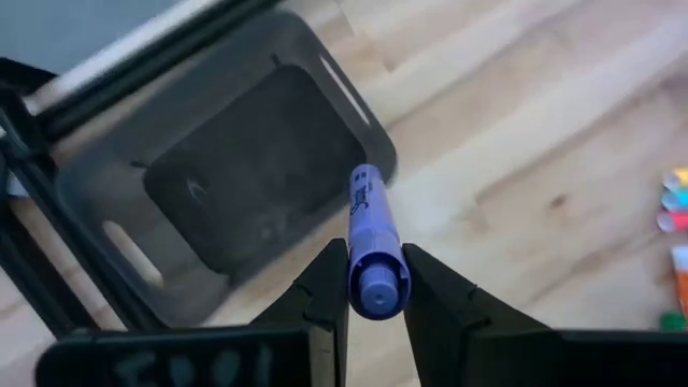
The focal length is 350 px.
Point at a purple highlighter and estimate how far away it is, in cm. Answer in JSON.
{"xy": [378, 269], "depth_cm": 8.8}
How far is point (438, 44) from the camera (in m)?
0.30
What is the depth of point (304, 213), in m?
0.31
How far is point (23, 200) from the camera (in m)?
0.30
